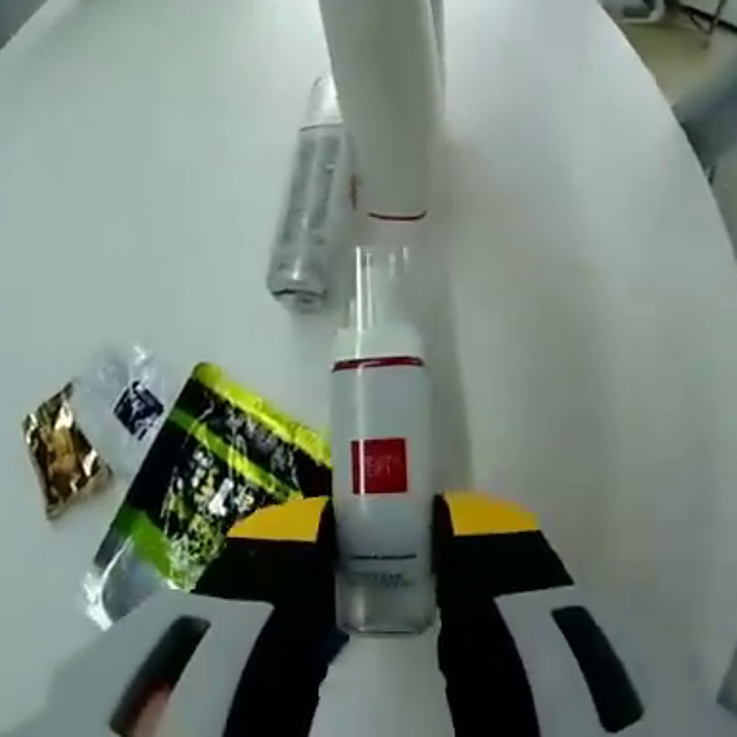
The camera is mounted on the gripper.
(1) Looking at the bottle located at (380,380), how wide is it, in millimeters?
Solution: 27
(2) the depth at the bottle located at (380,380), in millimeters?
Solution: 109
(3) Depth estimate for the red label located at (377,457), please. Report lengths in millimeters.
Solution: 101
